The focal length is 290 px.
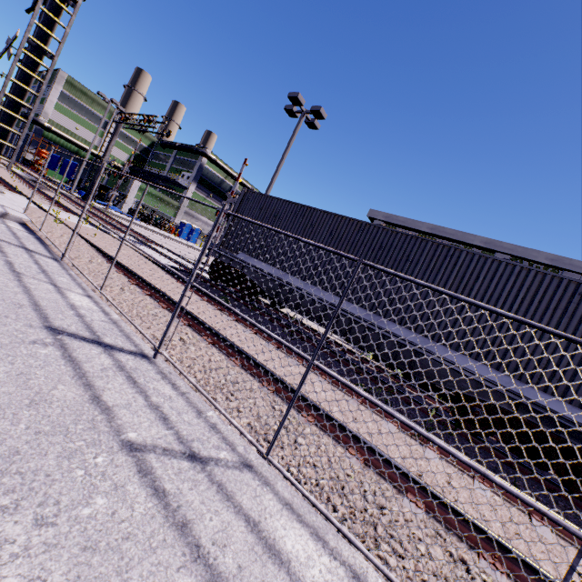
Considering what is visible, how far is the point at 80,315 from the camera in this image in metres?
4.19

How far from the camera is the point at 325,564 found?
2115 mm

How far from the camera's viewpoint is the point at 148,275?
802cm

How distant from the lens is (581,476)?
5.37 meters

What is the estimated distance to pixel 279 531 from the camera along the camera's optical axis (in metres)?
2.21

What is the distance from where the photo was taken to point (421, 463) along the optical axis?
4211 mm

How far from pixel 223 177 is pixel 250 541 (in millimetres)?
55621

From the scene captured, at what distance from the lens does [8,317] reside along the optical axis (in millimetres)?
3301

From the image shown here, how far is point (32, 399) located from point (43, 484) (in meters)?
0.87

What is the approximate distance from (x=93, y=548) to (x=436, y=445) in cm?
219

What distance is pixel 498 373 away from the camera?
626 cm

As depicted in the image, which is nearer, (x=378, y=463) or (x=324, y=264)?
(x=378, y=463)

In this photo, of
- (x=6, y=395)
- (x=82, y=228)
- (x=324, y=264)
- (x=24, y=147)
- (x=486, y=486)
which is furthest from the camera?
(x=24, y=147)

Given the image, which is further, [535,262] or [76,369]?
[535,262]

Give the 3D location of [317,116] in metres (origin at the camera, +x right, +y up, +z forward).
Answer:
(1.37, 8.91, 14.88)

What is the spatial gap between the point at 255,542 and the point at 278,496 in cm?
54

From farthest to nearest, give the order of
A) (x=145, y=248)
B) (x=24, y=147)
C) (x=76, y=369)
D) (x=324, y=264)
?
1. (x=24, y=147)
2. (x=145, y=248)
3. (x=324, y=264)
4. (x=76, y=369)

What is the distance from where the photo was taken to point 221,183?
52.1 meters

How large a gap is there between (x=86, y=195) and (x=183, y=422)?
3214 centimetres

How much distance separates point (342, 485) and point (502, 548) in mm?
1557

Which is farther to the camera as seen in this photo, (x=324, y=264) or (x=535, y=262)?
(x=535, y=262)

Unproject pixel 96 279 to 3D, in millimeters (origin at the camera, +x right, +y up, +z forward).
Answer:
(-3878, 227, 5812)

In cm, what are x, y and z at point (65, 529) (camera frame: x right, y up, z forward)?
(-123, -131, 159)
